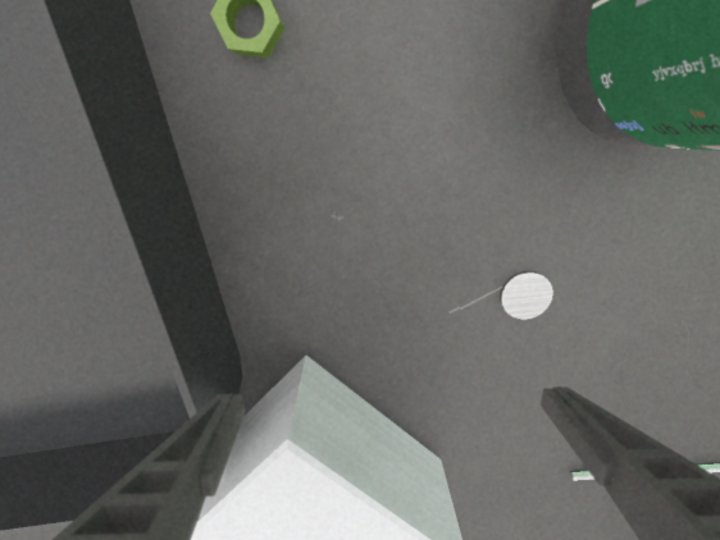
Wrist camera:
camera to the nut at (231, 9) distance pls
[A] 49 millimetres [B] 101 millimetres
B
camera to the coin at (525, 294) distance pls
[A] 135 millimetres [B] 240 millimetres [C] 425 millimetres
A
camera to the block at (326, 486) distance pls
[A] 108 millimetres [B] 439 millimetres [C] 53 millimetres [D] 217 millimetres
A
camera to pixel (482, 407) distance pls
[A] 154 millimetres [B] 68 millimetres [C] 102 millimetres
A
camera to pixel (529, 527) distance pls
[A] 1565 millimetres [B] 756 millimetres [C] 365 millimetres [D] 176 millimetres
D
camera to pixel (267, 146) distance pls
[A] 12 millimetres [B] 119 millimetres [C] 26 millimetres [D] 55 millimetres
B
